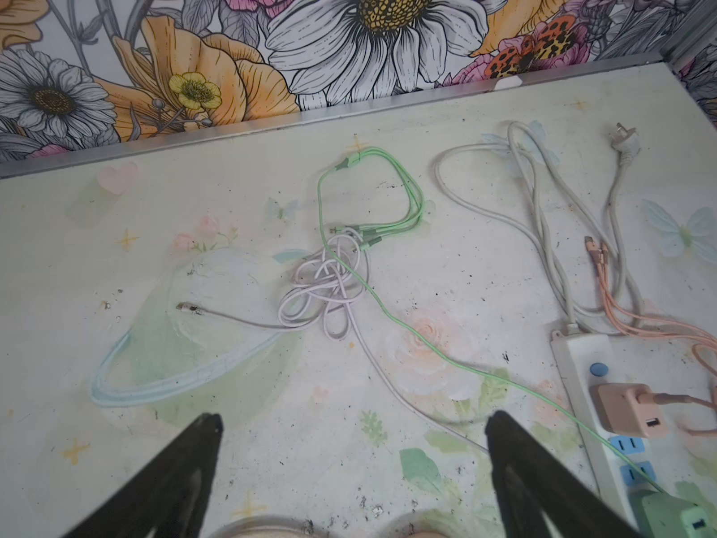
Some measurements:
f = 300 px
Distance of the spot at (226, 214) from the lens? A rough figure will do. -> 40 cm
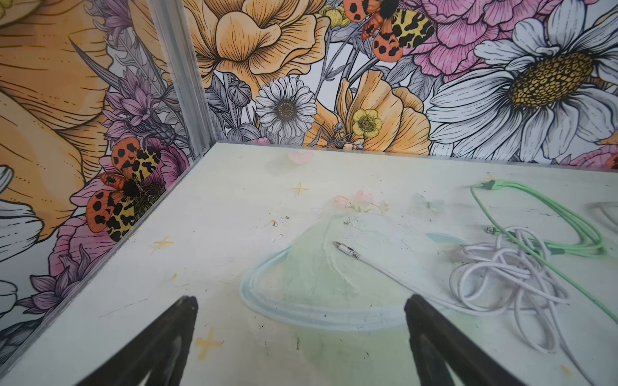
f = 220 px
Distance of the spot at (256, 203) from the lens? A rough figure will do. -> 33 cm
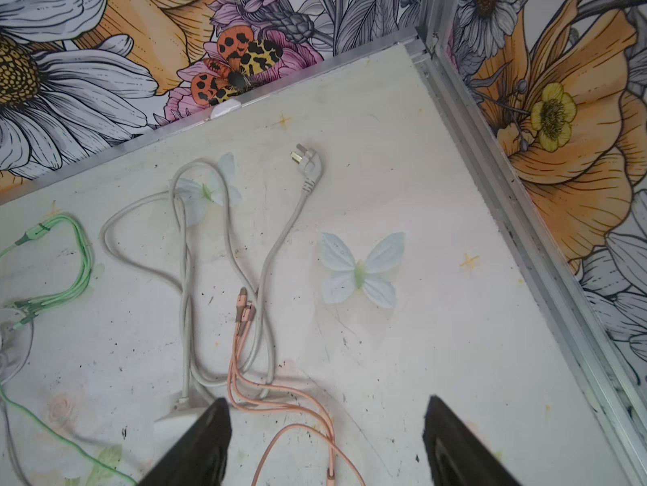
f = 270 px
Distance of the spot at (603, 372) from the lens? A rough figure will do. -> 27 cm
